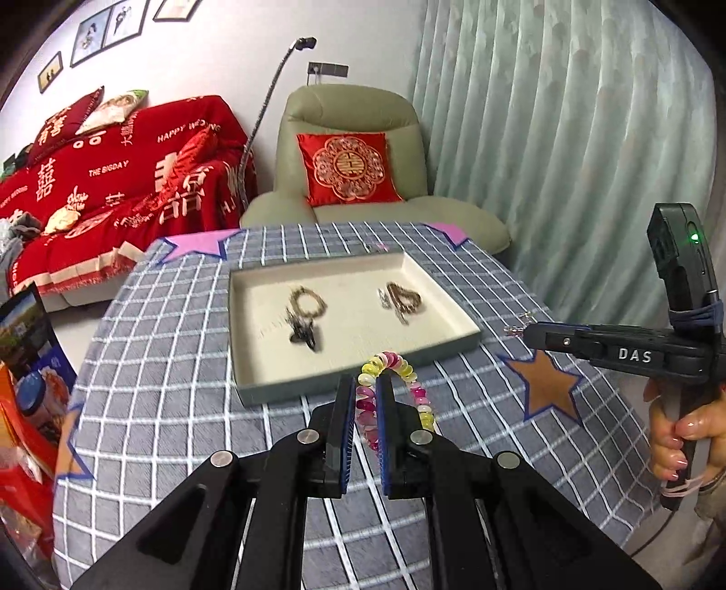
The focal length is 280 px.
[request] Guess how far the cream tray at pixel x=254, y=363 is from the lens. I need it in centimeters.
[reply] about 28.4 centimeters
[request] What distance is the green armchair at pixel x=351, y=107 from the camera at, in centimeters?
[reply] about 111.7 centimeters
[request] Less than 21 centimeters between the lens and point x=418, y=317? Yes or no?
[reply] no
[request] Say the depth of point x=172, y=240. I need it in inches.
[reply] about 19.5 inches
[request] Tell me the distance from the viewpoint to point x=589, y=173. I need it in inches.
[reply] about 22.9 inches
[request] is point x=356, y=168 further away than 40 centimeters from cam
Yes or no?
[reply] yes
